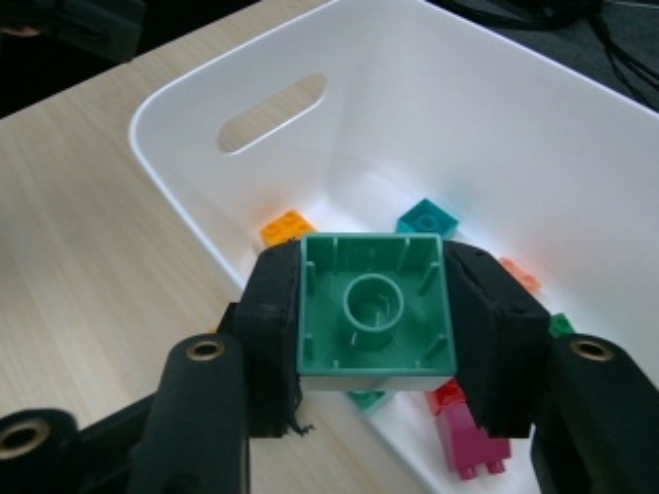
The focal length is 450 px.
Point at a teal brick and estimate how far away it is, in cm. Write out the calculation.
Position in the image: (427, 219)
Edge pixels: (403, 215), (458, 220)
Apparent size = √((458 − 403)² + (220 − 215)²) = 55 px
Real size ≈ 3.9 cm
Distance from the camera = focal length × real size / apparent size = 450 × 3.9 / 55 = 31.9 cm
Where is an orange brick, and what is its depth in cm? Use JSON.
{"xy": [287, 225], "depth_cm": 32.4}
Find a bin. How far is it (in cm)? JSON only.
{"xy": [204, 93], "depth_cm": 23.5}
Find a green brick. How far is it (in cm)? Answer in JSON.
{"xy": [375, 305], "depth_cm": 9.9}
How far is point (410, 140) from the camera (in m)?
0.323
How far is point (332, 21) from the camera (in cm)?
26.0
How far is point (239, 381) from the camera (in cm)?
6.2
